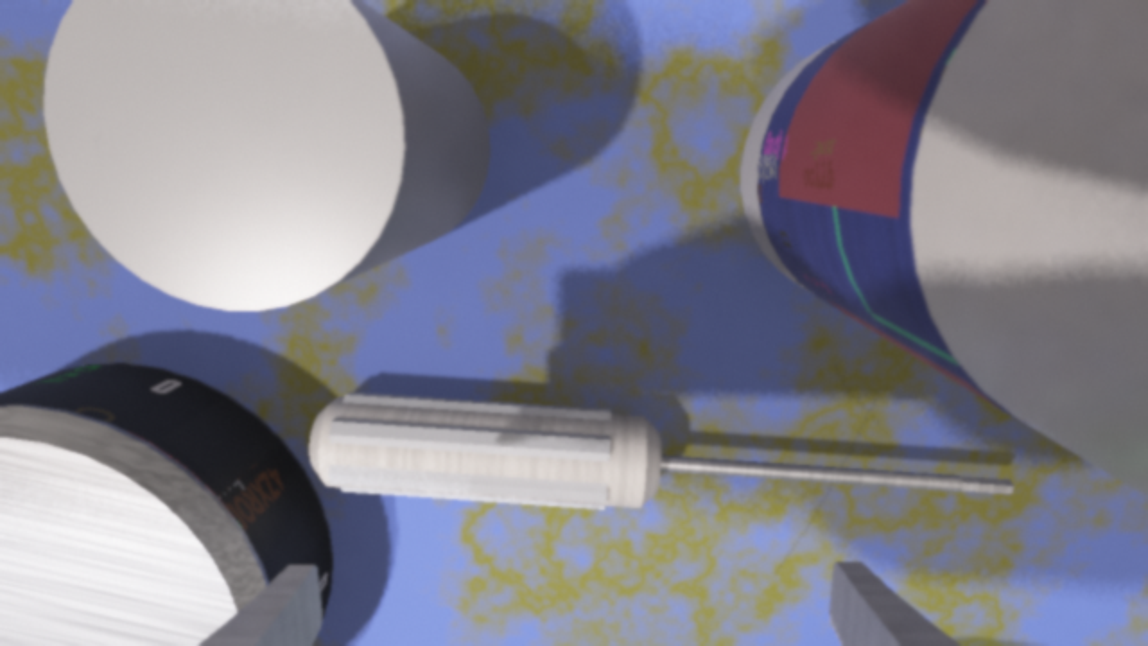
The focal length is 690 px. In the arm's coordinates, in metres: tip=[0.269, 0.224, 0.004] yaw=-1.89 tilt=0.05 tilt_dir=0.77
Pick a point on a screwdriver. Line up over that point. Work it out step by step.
Screwdriver: pixel (537, 454)
Where the gripper would land: (583, 461)
Offset right in the picture ~ -0.009 m
Offset up in the picture ~ 0.001 m
Picture right, in the arm's axes = (cos(yaw), sin(yaw)) = (cos(-1.89), sin(-1.89)) = (-0.314, -0.949)
Picture up, in the arm's axes = (-sin(yaw), cos(yaw)) = (0.949, -0.314)
Move = offset right * picture right + offset up * picture up = -0.009 * (-0.314, -0.949) + 0.001 * (0.949, -0.314) = (0.004, 0.008) m
Target = tip + move = (0.269, 0.224) + (0.004, 0.008) = (0.273, 0.232) m
Distance to move = sqrt(0.004**2 + 0.008**2) = 0.009 m
Already lined up (within 0.02 m)? 0.009 < 0.02, so yes
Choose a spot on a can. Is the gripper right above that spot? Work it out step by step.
Can: pixel (144, 508)
Where the gripper would land: (583, 461)
Offset right in the picture ~ -0.074 m
Offset up in the picture ~ -0.002 m
Picture right, in the arm's axes = (cos(yaw), sin(yaw)) = (cos(-1.89), sin(-1.89)) = (-0.314, -0.949)
Picture up, in the arm's axes = (-sin(yaw), cos(yaw)) = (0.949, -0.314)
Move = offset right * picture right + offset up * picture up = -0.074 * (-0.314, -0.949) + (-0.002) * (0.949, -0.314) = (0.021, 0.071) m
Target = tip + move = (0.269, 0.224) + (0.021, 0.071) = (0.290, 0.295) m
Distance to move = sqrt(0.021**2 + 0.071**2) = 0.074 m
Lined up (within 0.02 m)? 0.074 >= 0.02, so no
